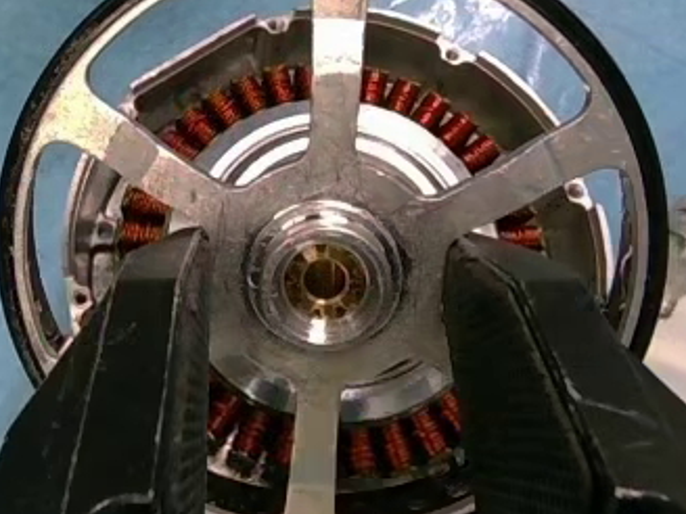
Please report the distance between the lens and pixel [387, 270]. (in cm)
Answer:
10.0 centimeters
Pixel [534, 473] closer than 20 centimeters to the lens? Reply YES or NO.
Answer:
YES
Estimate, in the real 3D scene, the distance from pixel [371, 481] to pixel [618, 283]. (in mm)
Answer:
41 millimeters
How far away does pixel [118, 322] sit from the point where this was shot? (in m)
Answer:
0.074 meters
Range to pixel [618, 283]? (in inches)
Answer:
4.5 inches
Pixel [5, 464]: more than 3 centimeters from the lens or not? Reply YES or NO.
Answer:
YES
